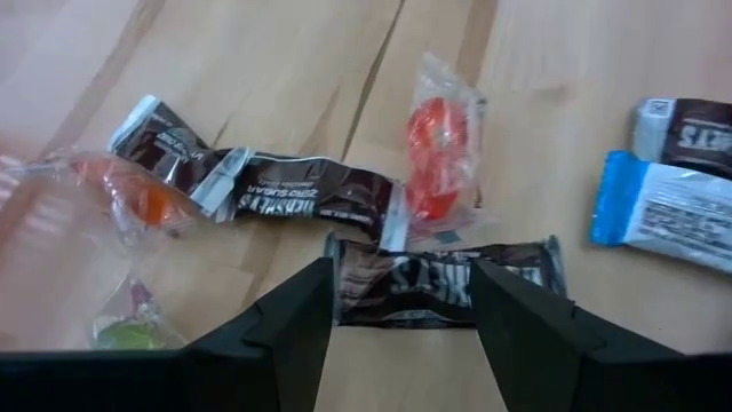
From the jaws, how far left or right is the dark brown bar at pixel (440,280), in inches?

Right: 0.5 in

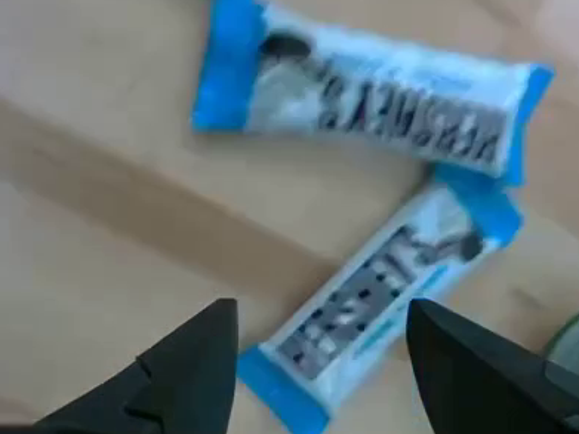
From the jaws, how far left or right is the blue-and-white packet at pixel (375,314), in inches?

Right: 0.5 in

